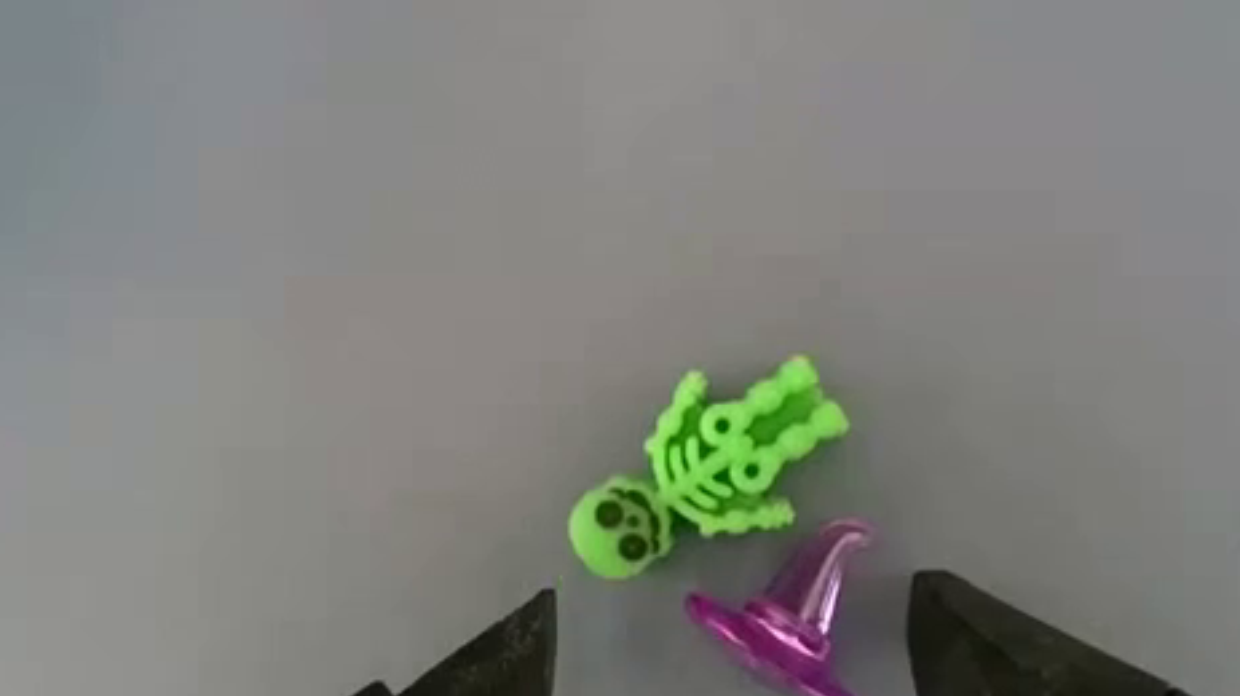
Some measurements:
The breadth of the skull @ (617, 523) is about 1.1 cm.
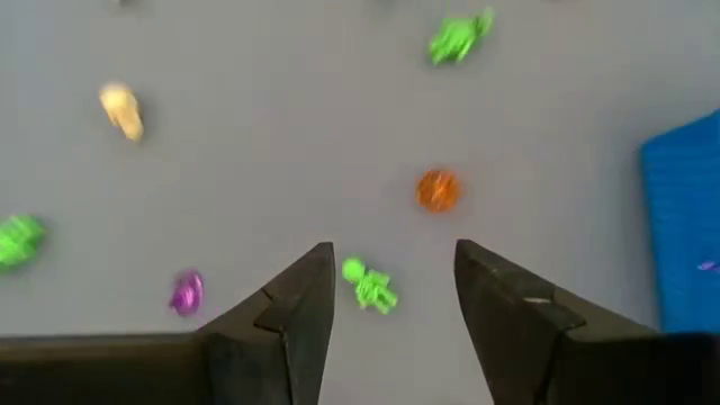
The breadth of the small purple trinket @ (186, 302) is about 1.5 cm.
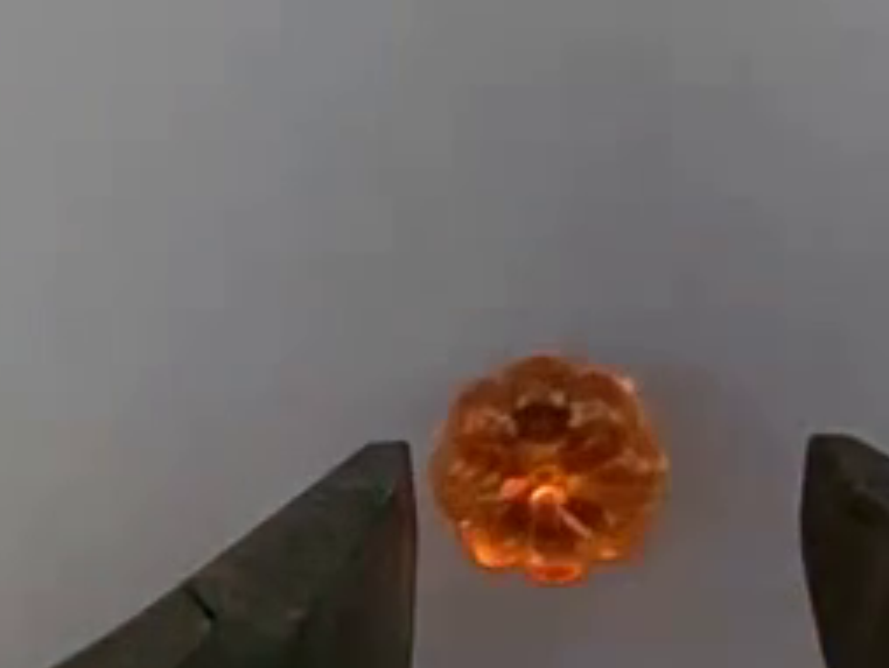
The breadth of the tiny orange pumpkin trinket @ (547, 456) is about 2.2 cm.
